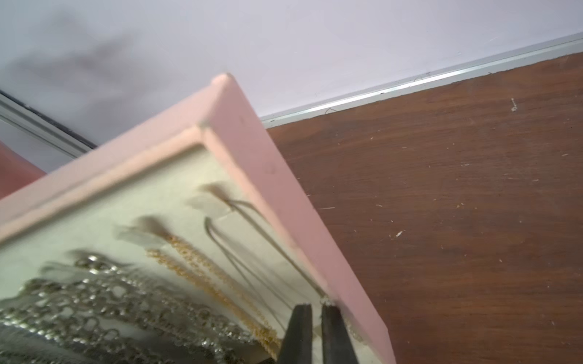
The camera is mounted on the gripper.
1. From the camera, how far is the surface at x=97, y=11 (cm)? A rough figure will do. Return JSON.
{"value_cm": 38}
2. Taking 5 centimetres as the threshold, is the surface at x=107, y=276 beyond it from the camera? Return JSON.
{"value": true}
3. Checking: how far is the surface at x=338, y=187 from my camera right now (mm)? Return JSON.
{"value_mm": 319}
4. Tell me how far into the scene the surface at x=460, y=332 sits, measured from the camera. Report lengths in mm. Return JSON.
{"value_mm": 201}
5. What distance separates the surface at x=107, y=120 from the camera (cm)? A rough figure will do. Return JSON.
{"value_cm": 59}
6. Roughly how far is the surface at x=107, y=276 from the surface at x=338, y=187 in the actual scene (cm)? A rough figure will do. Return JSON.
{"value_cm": 26}
